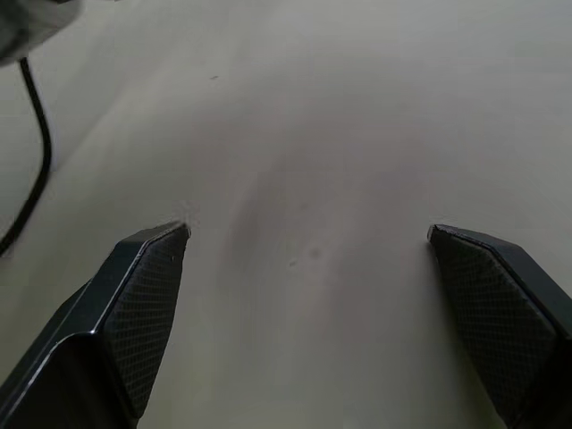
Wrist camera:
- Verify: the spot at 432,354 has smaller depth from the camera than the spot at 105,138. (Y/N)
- Y
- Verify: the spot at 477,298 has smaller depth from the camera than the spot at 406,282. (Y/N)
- Y
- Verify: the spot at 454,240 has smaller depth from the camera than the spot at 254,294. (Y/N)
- Y
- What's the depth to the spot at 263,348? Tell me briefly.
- The spot at 263,348 appears at a camera distance of 0.098 m.
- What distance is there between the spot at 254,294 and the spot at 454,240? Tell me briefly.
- The distance from the spot at 254,294 to the spot at 454,240 is 0.058 m.
